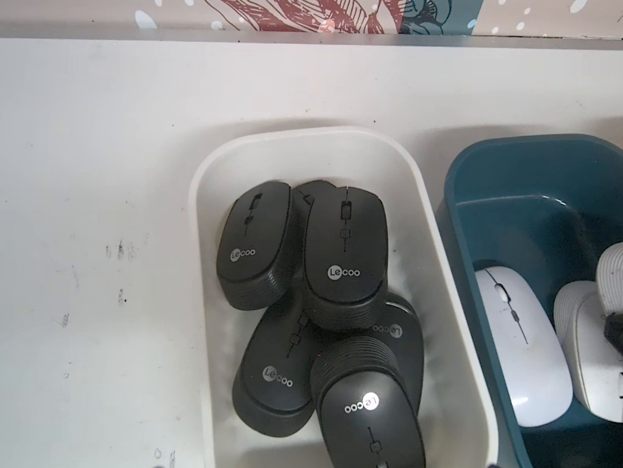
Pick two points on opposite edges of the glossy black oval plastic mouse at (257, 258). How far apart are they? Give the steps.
Actual size ≈ 9.6 cm
Edge pixels: (247, 309), (274, 181)
Size in pixels = √((274 - 247)² + (309 - 181)²) = 131 px
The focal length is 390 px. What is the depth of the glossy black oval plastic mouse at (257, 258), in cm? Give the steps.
Depth = focal length × actual size / size in pixels = 390 × 9.6 / 131 = 28.6 cm
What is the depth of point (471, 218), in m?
0.337
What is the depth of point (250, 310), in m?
0.294
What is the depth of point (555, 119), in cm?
39.6
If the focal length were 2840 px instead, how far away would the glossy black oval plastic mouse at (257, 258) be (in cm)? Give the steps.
Depth = focal length × actual size / size in pixels = 2840 × 9.6 / 131 = 208.1 cm
